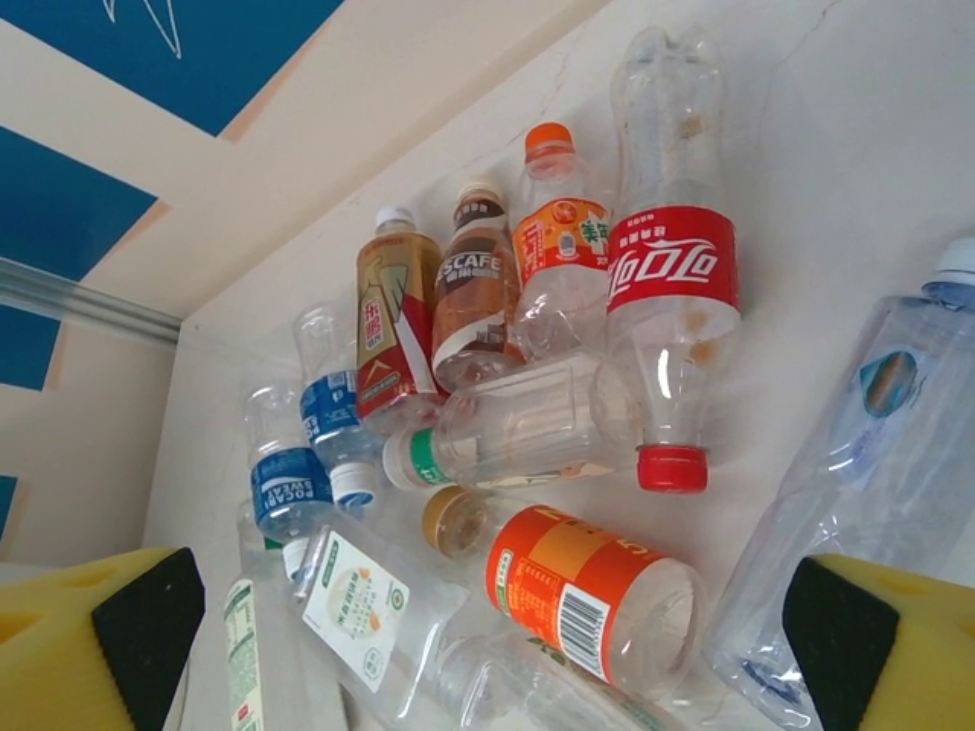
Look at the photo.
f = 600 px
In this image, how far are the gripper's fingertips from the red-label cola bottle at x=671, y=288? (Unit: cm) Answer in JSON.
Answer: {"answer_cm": 20.0}
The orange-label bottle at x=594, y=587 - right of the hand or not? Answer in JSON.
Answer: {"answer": true}
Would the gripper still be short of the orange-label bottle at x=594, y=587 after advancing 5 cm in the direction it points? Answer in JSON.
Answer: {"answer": true}
